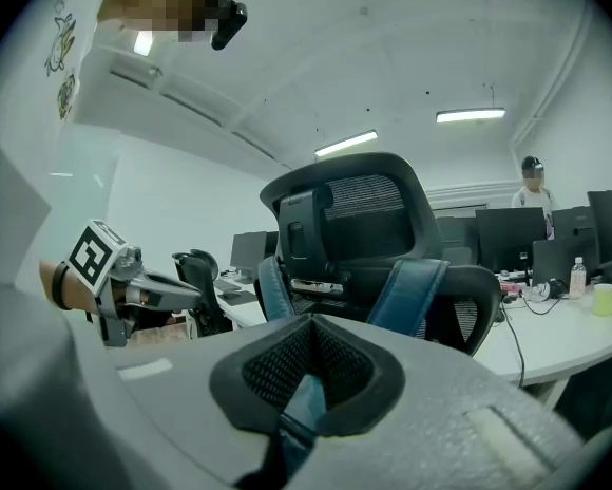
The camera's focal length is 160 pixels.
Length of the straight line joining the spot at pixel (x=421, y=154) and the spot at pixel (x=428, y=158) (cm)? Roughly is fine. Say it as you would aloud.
Eighteen centimetres.

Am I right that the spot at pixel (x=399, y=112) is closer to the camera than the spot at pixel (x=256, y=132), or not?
Yes.

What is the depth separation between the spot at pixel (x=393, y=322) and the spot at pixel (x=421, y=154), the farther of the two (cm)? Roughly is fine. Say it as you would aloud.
Two hundred twenty-nine centimetres.

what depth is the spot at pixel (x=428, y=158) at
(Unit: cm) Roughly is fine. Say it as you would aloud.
Two hundred thirty-six centimetres.

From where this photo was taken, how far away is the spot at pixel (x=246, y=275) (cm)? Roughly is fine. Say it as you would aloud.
One hundred sixty centimetres.

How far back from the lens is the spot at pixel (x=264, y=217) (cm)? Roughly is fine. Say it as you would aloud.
Three hundred ten centimetres.

